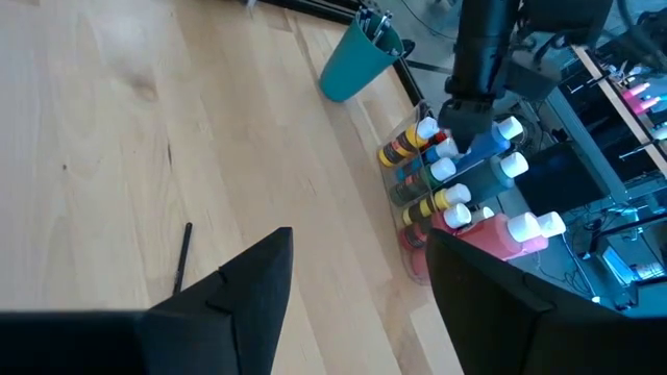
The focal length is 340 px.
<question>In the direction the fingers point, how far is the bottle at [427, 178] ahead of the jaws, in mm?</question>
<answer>around 335 mm</answer>
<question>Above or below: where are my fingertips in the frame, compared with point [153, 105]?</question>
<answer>below</answer>
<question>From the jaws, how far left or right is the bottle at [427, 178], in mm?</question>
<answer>right by 118 mm</answer>
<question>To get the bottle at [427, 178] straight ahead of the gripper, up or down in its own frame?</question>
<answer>down</answer>
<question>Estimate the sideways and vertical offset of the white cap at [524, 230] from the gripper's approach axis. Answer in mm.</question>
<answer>right by 201 mm, down by 121 mm</answer>
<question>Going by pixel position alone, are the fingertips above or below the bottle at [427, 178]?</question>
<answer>below</answer>
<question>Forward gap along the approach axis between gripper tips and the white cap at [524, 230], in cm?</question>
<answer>around 23.3 cm</answer>
